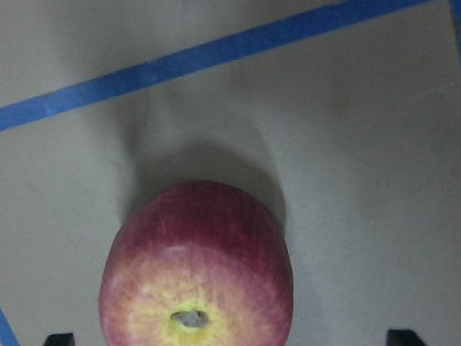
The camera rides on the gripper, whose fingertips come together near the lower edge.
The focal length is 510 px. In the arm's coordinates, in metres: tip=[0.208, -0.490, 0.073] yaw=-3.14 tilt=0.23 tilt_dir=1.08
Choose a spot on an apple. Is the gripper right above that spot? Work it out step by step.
Apple: pixel (196, 290)
Where the gripper would land: (229, 315)
Gap right in the image ~ -0.011 m
Gap up in the image ~ 0.010 m
Image right, in the arm's axes = (cos(yaw), sin(yaw)) = (cos(-3.14), sin(-3.14)) = (-1.000, -0.002)
Image up, in the arm's axes = (-sin(yaw), cos(yaw)) = (0.002, -1.000)
Move = gap right * image right + gap up * image up = -0.011 * (-1.000, -0.002) + 0.010 * (0.002, -1.000) = (0.011, -0.010) m
Goal = tip + move = (0.208, -0.490) + (0.011, -0.010) = (0.219, -0.500) m
Distance to move = sqrt(0.011**2 + (-0.010)**2) = 0.015 m
Lined up (within 0.02 m)? 0.015 < 0.02, so yes
